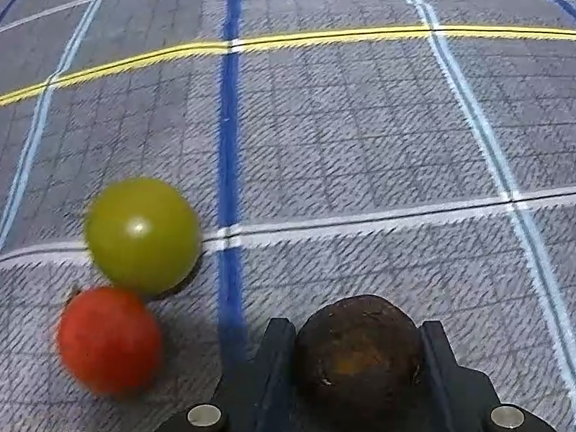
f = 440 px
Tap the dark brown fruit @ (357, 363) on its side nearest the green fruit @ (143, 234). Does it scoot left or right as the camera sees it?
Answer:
Right
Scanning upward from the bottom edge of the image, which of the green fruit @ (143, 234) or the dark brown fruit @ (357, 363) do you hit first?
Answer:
The dark brown fruit
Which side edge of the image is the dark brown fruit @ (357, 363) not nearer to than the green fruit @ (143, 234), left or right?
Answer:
Left
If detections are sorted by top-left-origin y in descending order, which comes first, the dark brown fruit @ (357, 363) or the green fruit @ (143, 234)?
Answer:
The dark brown fruit
